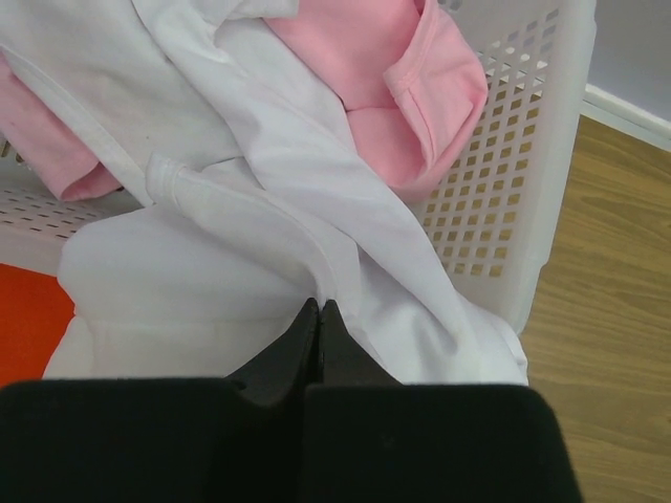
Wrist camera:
Input: What's the camera's distance to the white t-shirt at (211, 272), in mm?
Output: 151
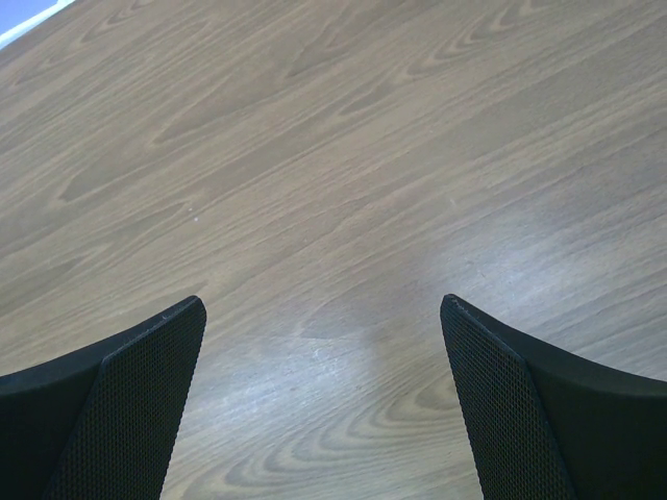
Input: What's the camera's distance to point (621, 160), in mm?
Output: 245
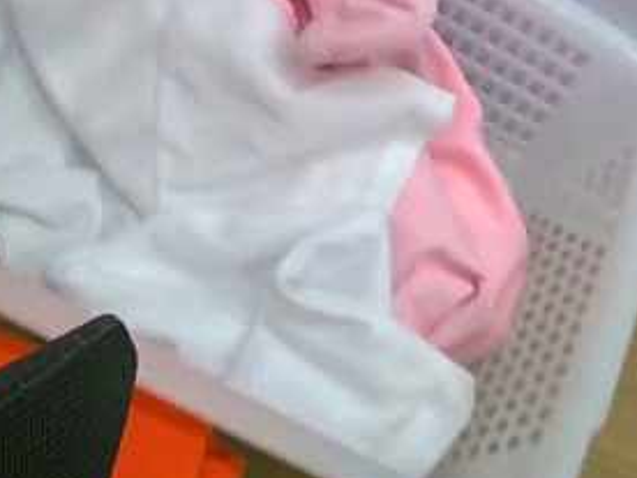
Input: What's the camera's distance to point (100, 377), in mm?
Output: 140
